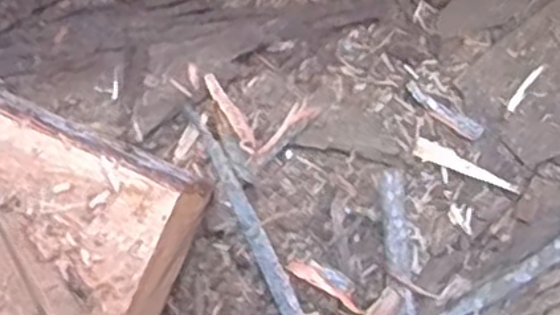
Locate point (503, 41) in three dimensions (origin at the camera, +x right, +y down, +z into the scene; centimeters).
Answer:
(25.4, -13.1, 91.4)

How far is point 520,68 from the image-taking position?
0.907 m

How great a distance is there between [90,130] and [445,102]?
393mm

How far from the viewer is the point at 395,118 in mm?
910

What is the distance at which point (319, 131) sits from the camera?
0.901m

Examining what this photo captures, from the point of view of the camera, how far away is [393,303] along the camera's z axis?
0.869 metres

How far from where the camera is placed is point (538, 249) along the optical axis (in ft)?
2.841

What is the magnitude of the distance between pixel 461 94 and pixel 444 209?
5.15 inches

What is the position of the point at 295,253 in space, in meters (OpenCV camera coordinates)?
(0.018, 0.105, 0.903)

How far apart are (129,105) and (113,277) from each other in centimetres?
26.9

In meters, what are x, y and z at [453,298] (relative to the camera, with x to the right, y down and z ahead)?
(0.185, 0.150, 0.875)

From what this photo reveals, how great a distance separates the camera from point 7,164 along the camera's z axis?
723mm

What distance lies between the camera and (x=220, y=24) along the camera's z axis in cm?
92.6

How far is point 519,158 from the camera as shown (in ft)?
2.919

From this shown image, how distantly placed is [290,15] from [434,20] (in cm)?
17.0

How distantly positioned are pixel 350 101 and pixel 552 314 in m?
0.313

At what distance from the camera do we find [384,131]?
90.8 cm

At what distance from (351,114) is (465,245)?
189mm
